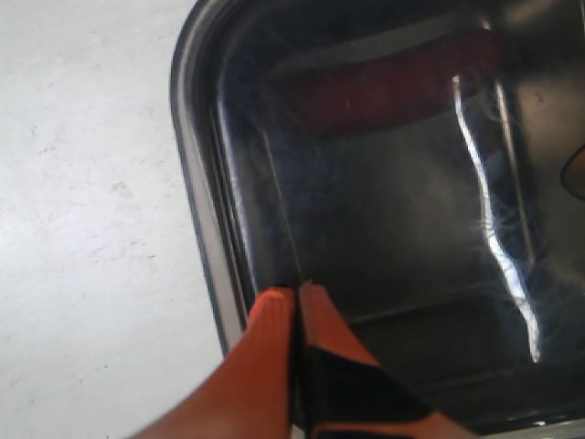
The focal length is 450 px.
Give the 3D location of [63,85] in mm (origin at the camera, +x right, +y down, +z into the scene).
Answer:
(-95, -47, 189)

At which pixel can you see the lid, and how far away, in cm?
[393,230], 19.0 cm

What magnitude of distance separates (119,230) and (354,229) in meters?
0.102

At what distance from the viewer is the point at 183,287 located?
0.657 ft

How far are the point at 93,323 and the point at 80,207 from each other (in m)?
0.053

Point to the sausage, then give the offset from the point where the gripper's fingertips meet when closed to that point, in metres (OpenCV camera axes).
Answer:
(384, 87), offset (0.035, -0.076, 0.058)

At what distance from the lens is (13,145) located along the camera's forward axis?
0.633 feet

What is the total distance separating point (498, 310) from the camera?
0.620 feet

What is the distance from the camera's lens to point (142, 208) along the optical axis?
7.70 inches

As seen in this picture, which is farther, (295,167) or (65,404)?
(65,404)

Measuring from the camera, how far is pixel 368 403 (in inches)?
2.62

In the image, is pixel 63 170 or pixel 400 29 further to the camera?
pixel 63 170

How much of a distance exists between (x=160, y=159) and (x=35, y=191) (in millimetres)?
56

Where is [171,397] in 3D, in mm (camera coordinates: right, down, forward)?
(-55, 90, 207)

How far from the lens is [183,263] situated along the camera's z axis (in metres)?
0.199

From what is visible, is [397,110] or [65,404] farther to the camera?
[65,404]

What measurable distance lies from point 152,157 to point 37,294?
0.081 metres

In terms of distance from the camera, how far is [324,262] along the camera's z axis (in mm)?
193

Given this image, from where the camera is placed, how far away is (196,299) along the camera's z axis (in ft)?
0.659
